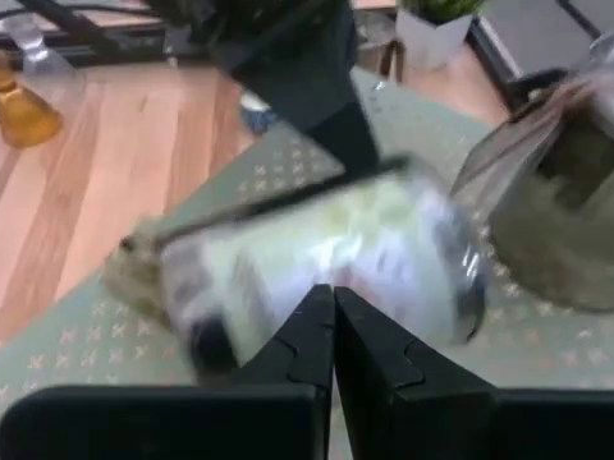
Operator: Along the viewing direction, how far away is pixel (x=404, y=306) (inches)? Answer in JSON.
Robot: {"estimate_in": 6}
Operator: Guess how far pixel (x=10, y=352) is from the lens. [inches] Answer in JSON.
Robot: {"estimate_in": 7}
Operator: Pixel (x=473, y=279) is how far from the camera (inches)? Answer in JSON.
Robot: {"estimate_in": 6}
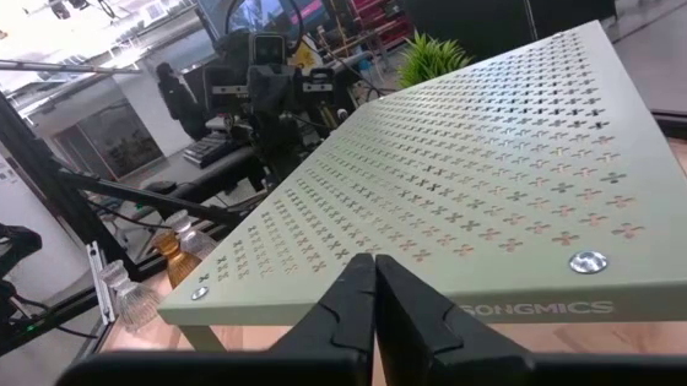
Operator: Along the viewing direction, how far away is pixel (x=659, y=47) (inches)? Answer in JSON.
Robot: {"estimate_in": 115}
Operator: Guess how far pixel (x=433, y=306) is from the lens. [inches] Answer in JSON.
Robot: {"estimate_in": 3}
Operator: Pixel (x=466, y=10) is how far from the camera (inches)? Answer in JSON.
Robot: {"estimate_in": 167}
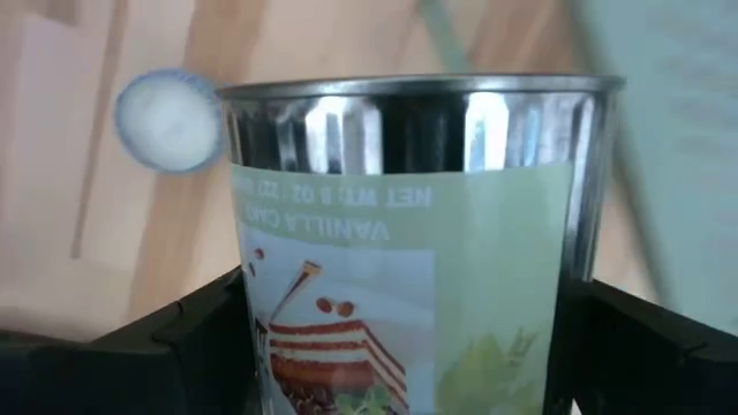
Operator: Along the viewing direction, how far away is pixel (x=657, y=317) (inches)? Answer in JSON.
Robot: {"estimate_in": 3}
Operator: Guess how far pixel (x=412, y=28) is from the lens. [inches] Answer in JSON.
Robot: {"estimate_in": 10}
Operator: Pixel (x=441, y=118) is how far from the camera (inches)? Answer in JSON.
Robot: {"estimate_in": 2}
